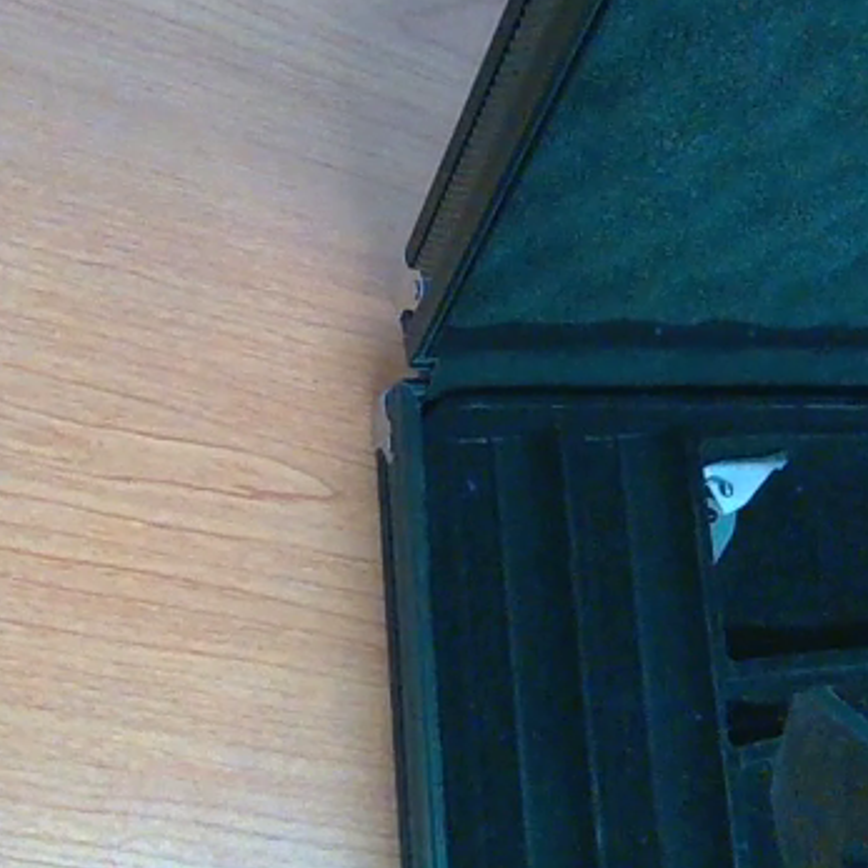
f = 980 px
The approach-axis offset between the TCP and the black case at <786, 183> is 0.169 metres.
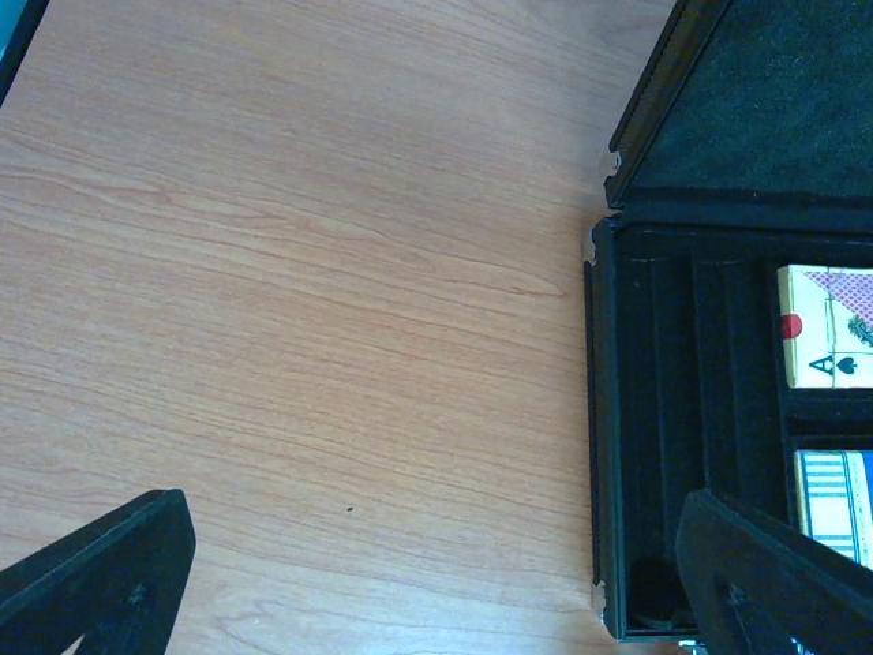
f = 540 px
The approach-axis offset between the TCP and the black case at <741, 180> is 0.200 metres.
